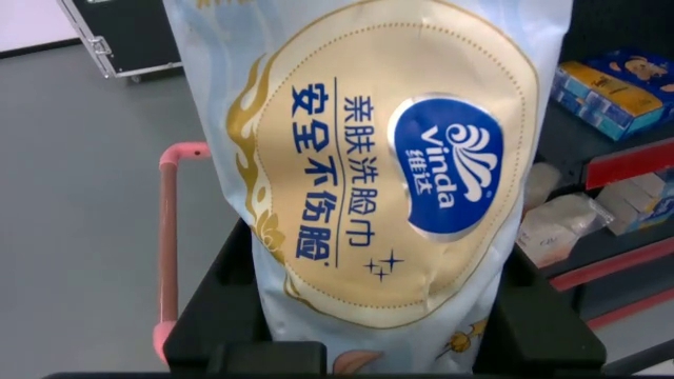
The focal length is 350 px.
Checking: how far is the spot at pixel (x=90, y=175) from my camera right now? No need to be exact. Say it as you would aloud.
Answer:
six feet
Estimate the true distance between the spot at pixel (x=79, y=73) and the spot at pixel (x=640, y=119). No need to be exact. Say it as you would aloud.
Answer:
ten feet
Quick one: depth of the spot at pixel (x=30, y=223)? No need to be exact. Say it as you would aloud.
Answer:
five feet
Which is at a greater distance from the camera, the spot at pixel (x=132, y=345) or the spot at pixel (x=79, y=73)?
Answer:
the spot at pixel (x=79, y=73)
